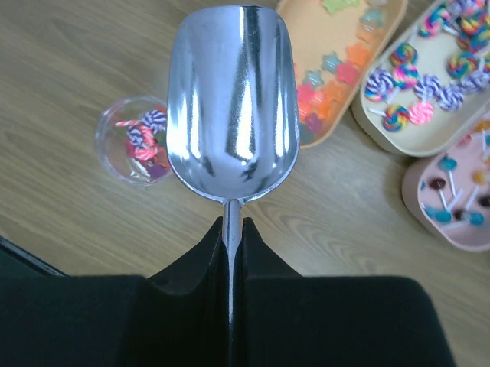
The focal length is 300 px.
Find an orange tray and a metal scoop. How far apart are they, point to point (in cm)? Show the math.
Orange tray: at (356, 30), depth ≈ 30.7 cm
Metal scoop: at (233, 133), depth ≈ 12.0 cm
Offset in the image plane ≈ 18.2 cm
Depth offset = 30.7 − 12.0 = 18.7 cm
Straight-line distance = √(offset in the image plane² + depth offset²) = √(18.2² + 18.7²) = 26.1 cm
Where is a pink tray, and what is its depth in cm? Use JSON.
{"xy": [470, 242], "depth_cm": 29.4}
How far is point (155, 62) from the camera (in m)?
0.32
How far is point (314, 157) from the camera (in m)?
0.33
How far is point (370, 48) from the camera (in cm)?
30.2
